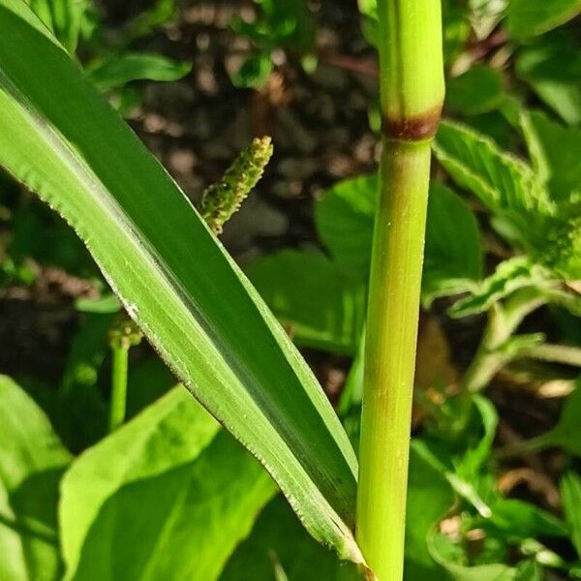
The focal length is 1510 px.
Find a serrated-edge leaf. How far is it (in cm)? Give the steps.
Pixel: (496, 179)
Opposite edges: (440, 128), (546, 226)
Size in the image = √((546 − 440)² + (226 − 128)²) = 144 px
Physical size ≈ 1.9 cm
Depth = focal length × physical size / size in the image = 1510 × 1.9 / 144 = 19.9 cm
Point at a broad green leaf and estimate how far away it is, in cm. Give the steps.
Pixel: (441, 235)
Opposite edges: (315, 210), (481, 259)
Size in the image = √((481 − 315)² + (259 − 210)²) = 173 px
Physical size ≈ 2.5 cm
Depth = focal length × physical size / size in the image = 1510 × 2.5 / 173 = 21.8 cm
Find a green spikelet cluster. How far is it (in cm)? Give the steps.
Pixel: (235, 184)
Opposite edges: (206, 223), (269, 137)
Size in the image = √((269 − 206)² + (223 − 137)²) = 107 px
Physical size ≈ 1.2 cm
Depth = focal length × physical size / size in the image = 1510 × 1.2 / 107 = 16.9 cm
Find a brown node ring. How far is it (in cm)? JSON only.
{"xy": [412, 126], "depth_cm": 14.1}
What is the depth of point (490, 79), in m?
0.23
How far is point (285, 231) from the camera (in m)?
0.28
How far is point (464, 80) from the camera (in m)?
0.23
